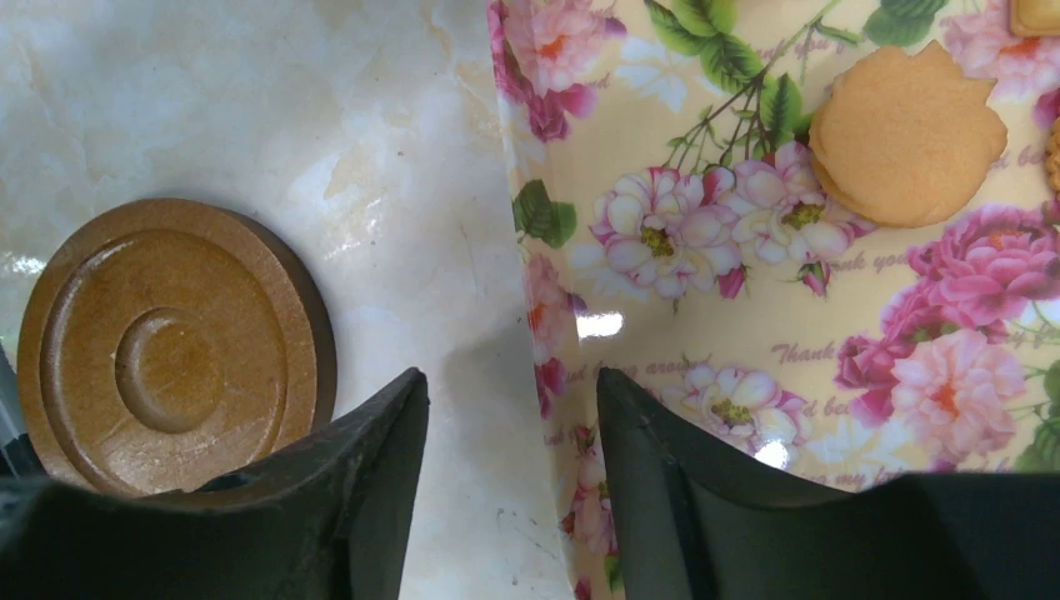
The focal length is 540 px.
[request] so where's the orange pastry relative to the camera? x, y, z please, in centimeters, axes x right, y down, z forward.
[reply] (8.7, -3.9, 12.4)
